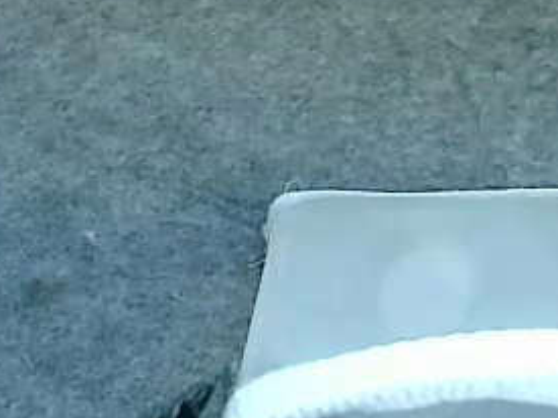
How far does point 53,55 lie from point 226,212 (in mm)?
100

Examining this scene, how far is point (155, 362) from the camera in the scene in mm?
292

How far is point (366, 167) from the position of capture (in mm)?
327

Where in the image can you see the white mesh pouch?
(528, 303)

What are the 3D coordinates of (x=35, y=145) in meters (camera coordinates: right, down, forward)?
(-0.090, -0.023, 0.339)

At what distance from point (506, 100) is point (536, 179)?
35 millimetres

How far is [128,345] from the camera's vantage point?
0.968ft

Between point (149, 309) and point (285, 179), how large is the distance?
0.068 metres

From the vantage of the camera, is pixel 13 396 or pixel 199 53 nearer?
pixel 13 396

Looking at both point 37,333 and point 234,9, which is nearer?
point 37,333

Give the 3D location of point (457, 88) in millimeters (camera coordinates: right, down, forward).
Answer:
(66, -44, 343)

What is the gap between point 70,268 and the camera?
311 millimetres

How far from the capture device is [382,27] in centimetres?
36.0

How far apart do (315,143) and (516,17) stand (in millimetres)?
96

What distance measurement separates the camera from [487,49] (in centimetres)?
35.2

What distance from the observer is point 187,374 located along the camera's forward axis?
0.947 ft

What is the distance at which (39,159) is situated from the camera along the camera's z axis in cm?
33.6
